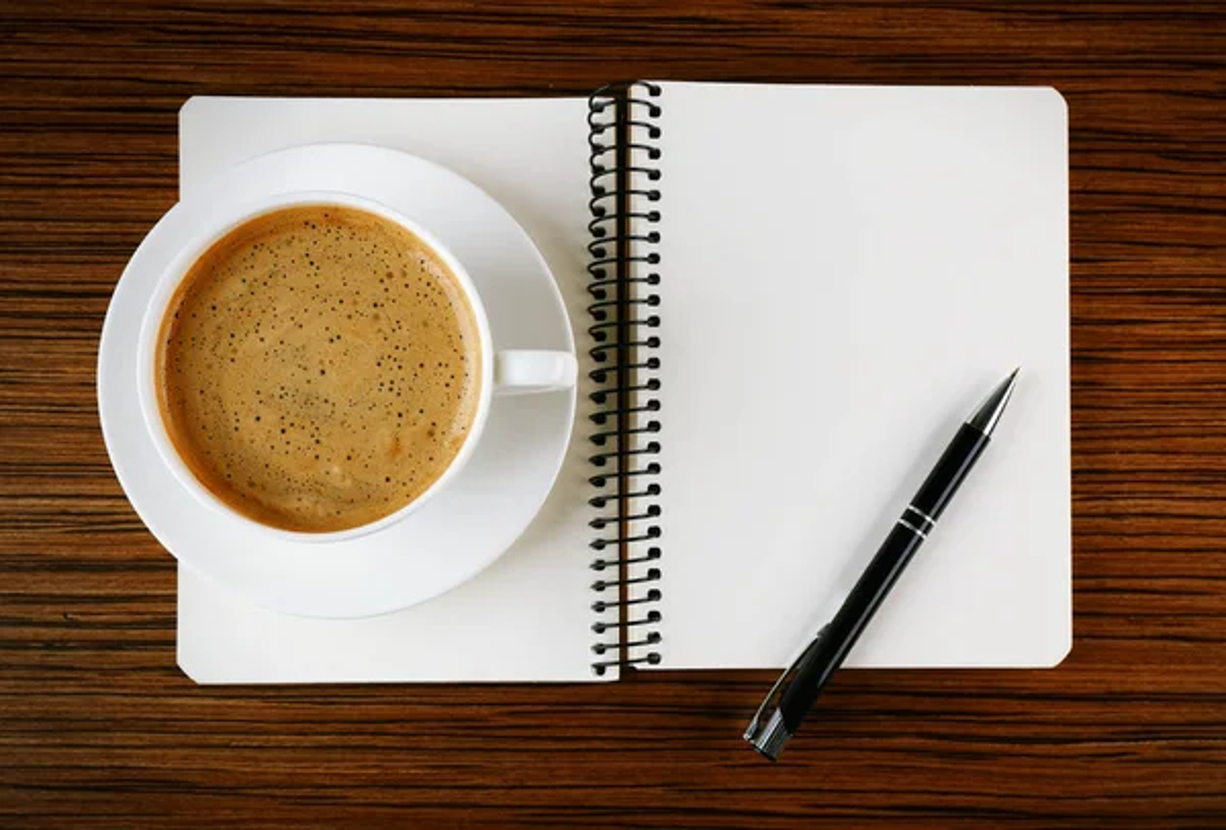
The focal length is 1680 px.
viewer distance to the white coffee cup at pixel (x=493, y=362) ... 46.0 centimeters
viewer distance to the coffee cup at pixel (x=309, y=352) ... 48.0 centimeters
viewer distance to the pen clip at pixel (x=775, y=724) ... 52.3 centimeters
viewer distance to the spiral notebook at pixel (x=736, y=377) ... 52.7 centimeters
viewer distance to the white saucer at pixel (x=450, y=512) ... 49.7 centimeters
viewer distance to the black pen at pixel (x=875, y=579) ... 51.8 centimeters
